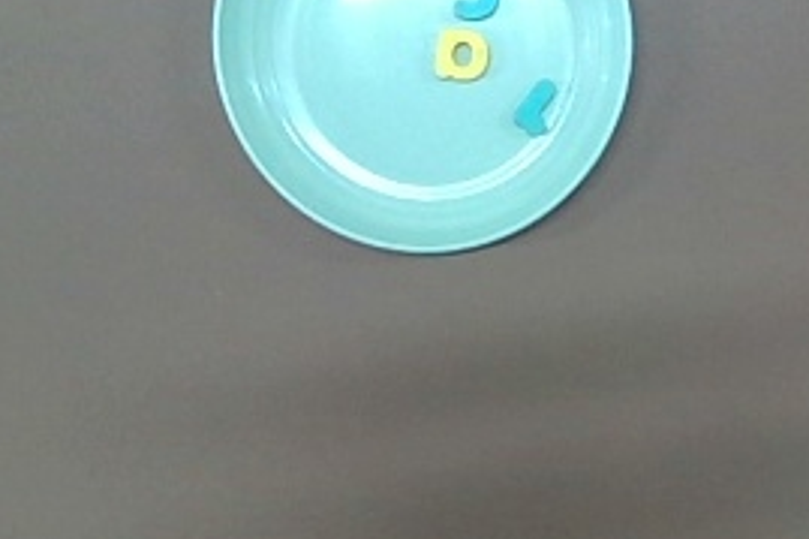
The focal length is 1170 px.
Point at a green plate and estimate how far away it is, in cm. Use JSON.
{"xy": [302, 127], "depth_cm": 56.6}
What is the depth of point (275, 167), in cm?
56.0
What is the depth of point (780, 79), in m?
0.57
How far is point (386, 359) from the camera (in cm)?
59.5
